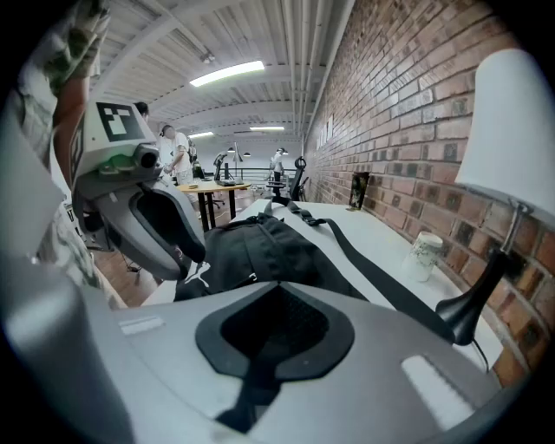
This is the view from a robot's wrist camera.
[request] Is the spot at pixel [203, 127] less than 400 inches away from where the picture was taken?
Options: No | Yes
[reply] Yes
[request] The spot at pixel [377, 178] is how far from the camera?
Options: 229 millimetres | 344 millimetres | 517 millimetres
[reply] 517 millimetres
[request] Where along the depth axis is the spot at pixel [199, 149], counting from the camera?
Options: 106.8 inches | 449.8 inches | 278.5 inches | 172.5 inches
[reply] 172.5 inches
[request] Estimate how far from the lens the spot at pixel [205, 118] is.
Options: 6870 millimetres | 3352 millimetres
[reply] 3352 millimetres
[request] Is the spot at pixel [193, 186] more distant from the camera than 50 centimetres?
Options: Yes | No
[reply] Yes
